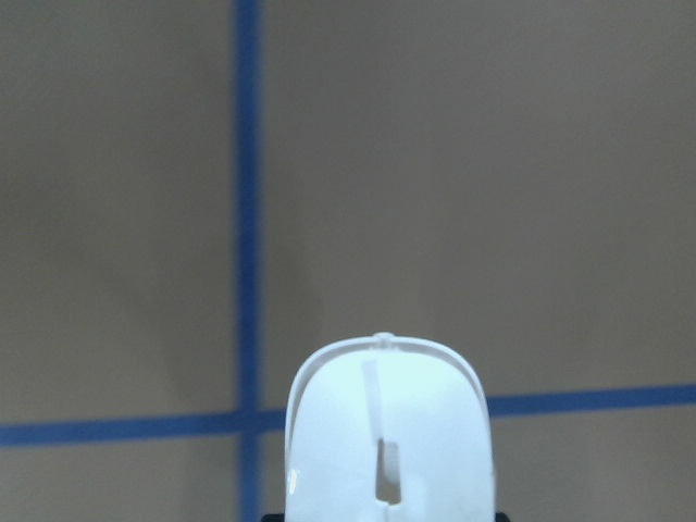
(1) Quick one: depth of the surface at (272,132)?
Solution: Around 0.205 meters.
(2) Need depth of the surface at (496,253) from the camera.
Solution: That's 0.222 meters.
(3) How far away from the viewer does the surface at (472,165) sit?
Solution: Its depth is about 0.215 meters.
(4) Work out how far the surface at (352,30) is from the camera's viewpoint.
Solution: Somewhere near 0.201 meters.
